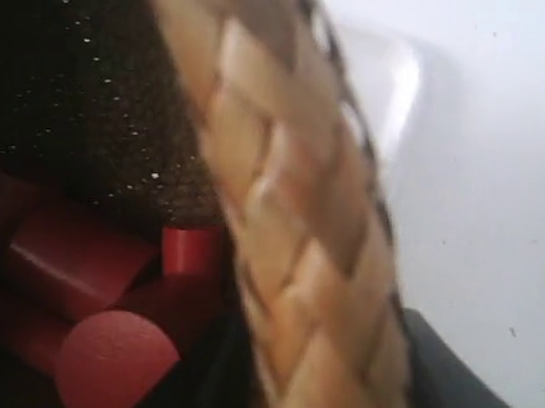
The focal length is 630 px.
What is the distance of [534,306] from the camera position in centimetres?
33.6

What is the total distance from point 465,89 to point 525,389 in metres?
0.167

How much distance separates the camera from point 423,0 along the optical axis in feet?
1.184

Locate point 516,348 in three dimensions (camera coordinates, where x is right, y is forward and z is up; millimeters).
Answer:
(130, 333, -78)

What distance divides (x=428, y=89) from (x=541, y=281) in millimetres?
123

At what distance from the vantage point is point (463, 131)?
350 mm

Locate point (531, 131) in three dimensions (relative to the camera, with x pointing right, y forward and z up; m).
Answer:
(0.145, 0.349, 0.041)

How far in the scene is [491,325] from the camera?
13.16 inches

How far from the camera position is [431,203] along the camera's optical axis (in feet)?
1.130

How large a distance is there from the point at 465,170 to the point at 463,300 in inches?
2.84

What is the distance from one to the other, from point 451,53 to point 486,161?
0.064 metres

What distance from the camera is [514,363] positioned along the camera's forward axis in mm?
332

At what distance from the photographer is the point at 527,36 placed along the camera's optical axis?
1.164ft

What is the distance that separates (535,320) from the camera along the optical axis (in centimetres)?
33.5

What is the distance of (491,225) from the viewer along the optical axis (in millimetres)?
342

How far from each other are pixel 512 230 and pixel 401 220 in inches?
2.41

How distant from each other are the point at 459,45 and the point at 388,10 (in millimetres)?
45

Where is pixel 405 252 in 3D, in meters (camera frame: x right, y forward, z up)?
(0.073, 0.343, -0.026)
